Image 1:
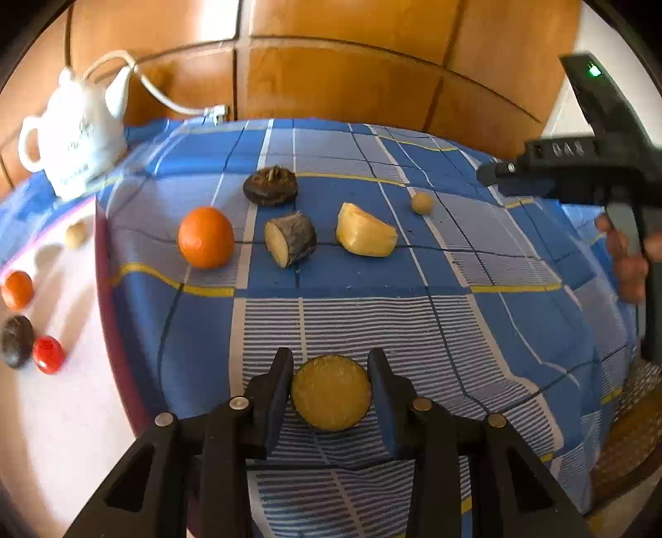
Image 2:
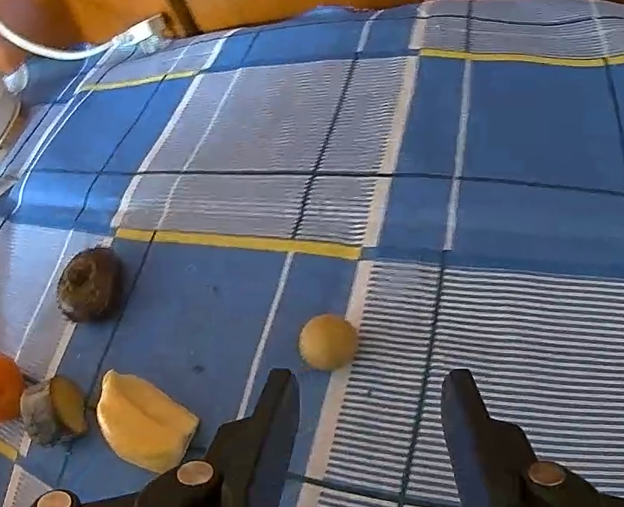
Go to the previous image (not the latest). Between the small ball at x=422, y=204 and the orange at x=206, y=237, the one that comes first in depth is the orange.
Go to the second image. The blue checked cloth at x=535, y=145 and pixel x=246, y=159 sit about 0.170m from each other.
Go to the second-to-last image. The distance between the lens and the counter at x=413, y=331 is 0.158m.
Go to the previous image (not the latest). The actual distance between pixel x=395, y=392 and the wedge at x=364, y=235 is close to 0.119m.
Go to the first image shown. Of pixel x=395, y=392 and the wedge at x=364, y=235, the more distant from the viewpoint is the wedge at x=364, y=235.
